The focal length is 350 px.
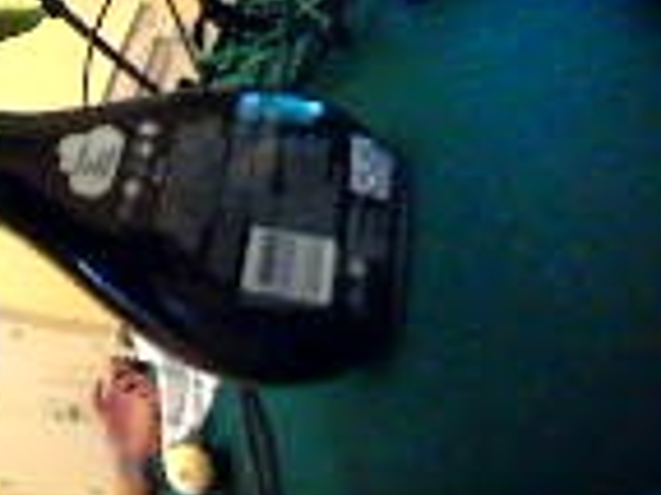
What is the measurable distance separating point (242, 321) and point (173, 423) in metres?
0.38

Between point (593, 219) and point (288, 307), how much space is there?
96 mm

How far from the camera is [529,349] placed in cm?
9.5

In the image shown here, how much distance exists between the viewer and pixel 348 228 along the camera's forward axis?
12.7 centimetres

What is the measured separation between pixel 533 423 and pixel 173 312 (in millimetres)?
113

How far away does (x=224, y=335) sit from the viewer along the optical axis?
105 mm

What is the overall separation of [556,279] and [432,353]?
0.175 feet

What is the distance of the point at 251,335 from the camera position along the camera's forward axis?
0.356 feet

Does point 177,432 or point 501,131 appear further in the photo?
point 177,432

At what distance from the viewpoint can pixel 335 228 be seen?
0.409 feet

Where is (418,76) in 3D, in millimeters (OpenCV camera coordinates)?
(43, -82, 154)

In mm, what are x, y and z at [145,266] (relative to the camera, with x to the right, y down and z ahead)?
(-56, 6, 98)

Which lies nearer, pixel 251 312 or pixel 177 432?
pixel 251 312

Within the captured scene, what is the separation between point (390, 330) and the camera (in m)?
0.14

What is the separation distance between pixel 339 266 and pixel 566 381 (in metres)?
0.08

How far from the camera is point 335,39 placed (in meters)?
0.22

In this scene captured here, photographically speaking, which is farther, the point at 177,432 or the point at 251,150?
the point at 177,432

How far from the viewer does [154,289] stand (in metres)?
0.10

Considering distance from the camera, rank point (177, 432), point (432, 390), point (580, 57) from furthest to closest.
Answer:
point (177, 432), point (432, 390), point (580, 57)

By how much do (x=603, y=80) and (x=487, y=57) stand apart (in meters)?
0.05

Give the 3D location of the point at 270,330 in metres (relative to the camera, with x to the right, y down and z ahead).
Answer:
(-0.019, 0.027, 0.111)

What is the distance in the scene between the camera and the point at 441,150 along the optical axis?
0.451 ft

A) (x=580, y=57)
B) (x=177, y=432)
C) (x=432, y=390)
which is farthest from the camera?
(x=177, y=432)
